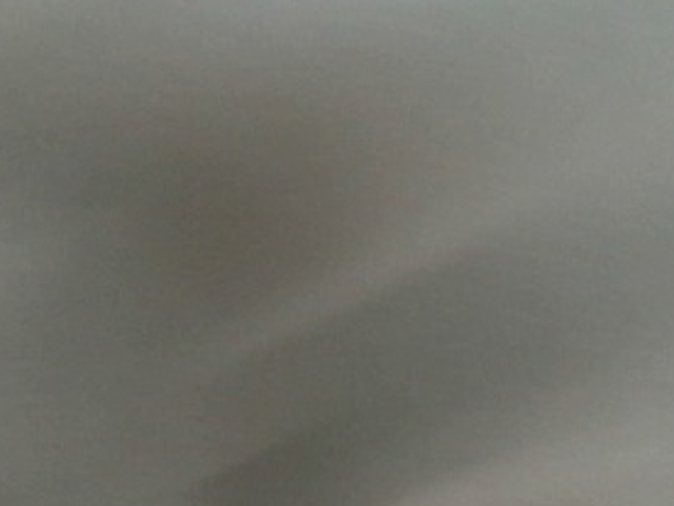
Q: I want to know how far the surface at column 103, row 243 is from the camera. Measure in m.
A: 0.17
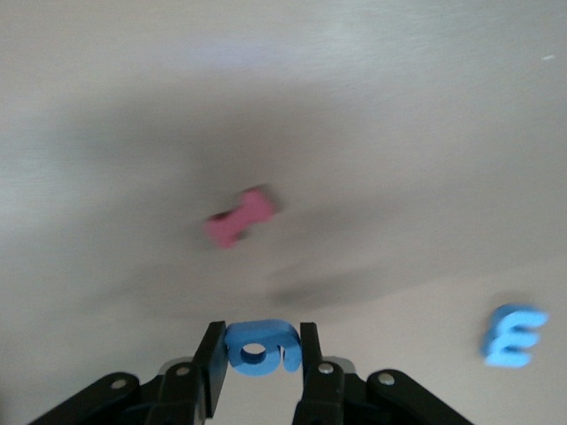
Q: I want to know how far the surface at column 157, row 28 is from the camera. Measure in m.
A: 0.14
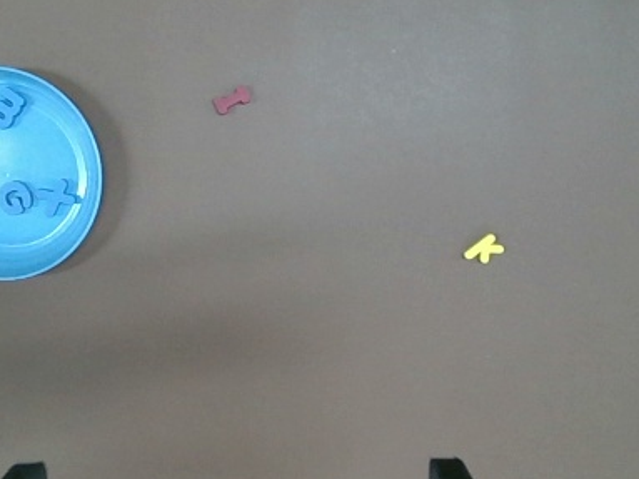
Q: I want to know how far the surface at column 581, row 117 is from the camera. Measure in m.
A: 0.61
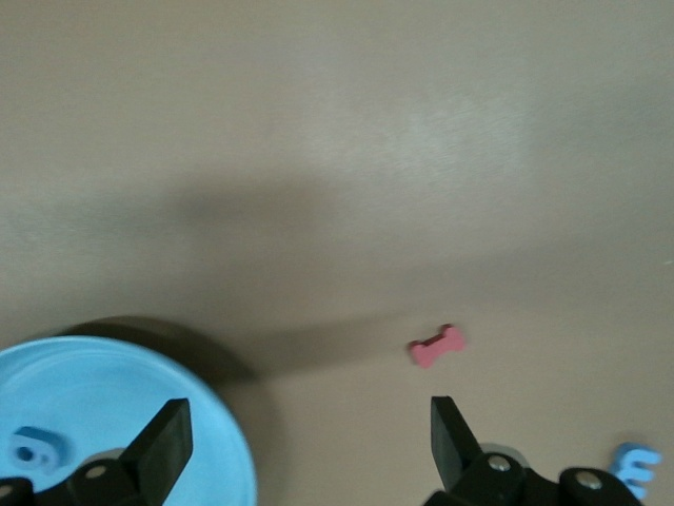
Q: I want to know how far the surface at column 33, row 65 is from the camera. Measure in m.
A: 0.23
